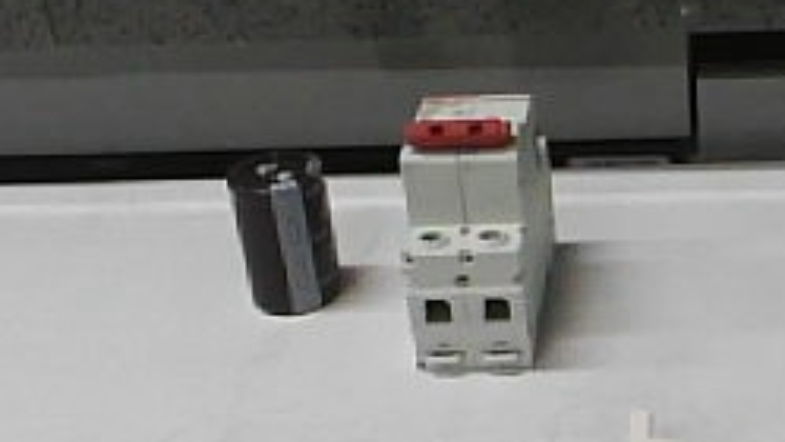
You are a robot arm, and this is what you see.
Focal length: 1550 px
How far should the jaws open to grab the black cylinder, in inches? Reply in plain English. The real-world width of the black cylinder is close to 1.1 inches.
